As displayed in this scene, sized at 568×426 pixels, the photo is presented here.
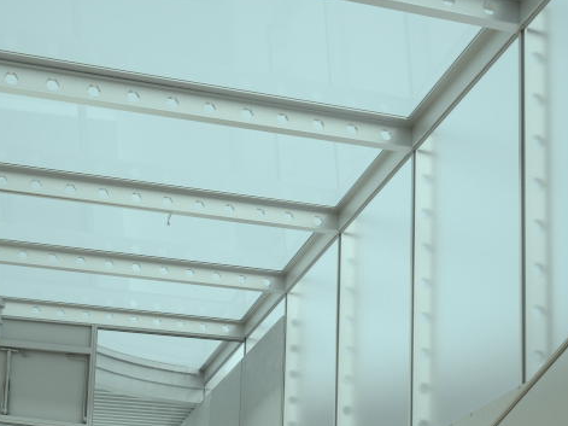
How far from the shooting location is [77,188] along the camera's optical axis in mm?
10003

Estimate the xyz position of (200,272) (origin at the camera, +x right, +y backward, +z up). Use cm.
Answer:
(-93, -1194, -64)

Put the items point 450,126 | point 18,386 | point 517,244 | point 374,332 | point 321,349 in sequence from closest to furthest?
point 517,244 → point 450,126 → point 374,332 → point 321,349 → point 18,386

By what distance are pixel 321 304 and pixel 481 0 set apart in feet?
13.0

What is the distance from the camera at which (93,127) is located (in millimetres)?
9258

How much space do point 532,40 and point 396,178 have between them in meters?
2.20

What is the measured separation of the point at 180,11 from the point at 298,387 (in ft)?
14.9

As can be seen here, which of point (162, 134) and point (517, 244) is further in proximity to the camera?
point (162, 134)

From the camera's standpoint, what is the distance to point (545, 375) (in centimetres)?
342

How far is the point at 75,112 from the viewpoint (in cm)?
906

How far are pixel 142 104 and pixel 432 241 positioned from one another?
246 centimetres

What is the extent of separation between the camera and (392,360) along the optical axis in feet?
28.8

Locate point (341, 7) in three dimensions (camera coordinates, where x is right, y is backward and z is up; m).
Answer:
(0.40, -7.92, 1.32)

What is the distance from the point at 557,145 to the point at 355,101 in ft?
7.90

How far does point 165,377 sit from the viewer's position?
42.9ft

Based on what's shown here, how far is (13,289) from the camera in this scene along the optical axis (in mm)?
12564

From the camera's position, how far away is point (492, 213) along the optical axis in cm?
759

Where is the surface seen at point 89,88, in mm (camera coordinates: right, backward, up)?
(-1501, -8749, 893)

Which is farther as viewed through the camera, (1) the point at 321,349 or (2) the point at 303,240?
(2) the point at 303,240

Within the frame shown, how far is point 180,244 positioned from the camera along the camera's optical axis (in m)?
11.5

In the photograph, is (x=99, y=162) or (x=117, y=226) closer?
(x=99, y=162)

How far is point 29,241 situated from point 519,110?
19.0ft

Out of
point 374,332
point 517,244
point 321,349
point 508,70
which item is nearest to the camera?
point 517,244
